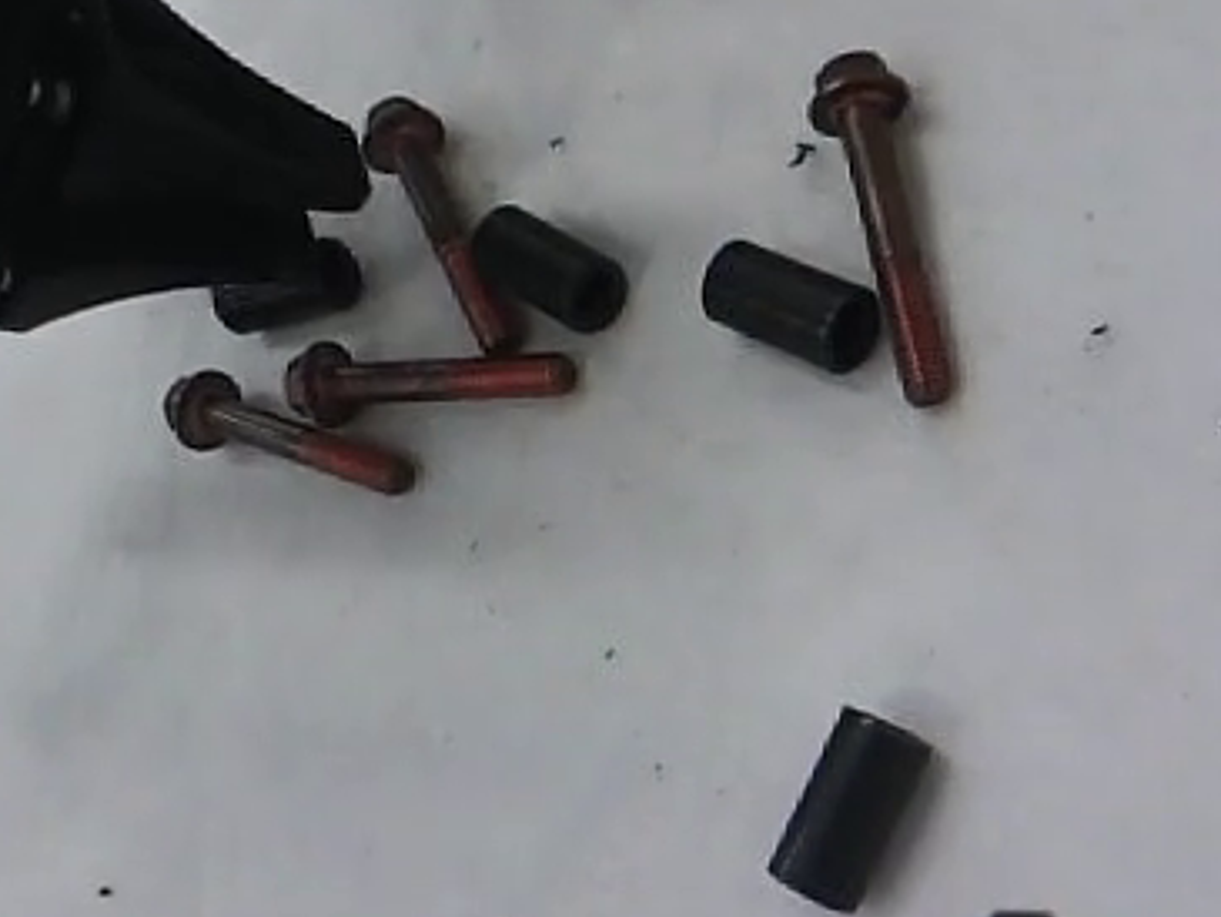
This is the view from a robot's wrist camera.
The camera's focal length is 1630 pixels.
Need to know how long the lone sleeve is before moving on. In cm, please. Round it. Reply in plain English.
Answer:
About 4 cm.
